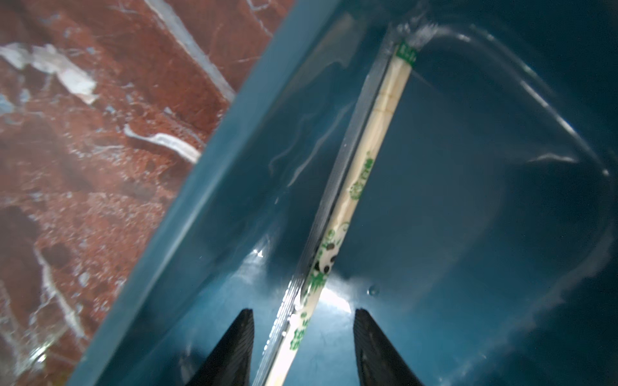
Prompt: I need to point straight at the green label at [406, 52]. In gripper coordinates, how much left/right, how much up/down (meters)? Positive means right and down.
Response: [+0.040, -0.096]

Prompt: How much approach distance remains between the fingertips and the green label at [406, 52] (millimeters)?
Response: 36

